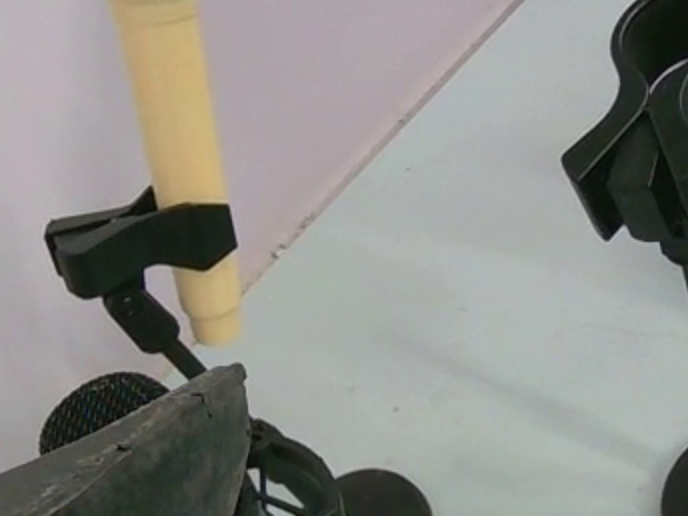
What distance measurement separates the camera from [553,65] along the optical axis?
3.007 feet

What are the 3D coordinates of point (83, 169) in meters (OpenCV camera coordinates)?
(-0.213, -0.074, 0.777)

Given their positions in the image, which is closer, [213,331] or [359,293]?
[213,331]

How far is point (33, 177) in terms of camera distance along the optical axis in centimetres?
75.3

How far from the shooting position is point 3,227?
2.454 feet

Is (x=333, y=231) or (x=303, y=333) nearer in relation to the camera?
(x=303, y=333)

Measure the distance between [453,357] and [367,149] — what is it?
349 millimetres

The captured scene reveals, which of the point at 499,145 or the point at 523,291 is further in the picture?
the point at 499,145

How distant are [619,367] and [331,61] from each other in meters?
0.47

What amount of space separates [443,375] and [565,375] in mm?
103

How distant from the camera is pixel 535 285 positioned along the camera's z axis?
2.308 ft

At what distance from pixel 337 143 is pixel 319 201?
0.07 m

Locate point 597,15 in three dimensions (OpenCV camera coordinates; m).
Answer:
(0.287, -0.276, 0.947)

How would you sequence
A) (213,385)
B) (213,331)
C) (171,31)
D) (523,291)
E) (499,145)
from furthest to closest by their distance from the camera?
(499,145) > (523,291) > (213,331) > (171,31) > (213,385)

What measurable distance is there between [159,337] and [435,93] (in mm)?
628

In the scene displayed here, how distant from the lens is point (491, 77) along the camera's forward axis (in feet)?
3.13

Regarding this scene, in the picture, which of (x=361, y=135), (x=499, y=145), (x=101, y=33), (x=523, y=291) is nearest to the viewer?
(x=523, y=291)

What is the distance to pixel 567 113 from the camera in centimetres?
84.6

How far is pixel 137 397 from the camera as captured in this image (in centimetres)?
27.4

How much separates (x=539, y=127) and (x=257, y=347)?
349mm

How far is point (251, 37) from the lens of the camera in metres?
0.85

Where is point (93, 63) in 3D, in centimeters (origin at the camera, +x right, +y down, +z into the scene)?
(-20.1, -16.0, 76.1)

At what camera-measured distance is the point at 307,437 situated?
704mm
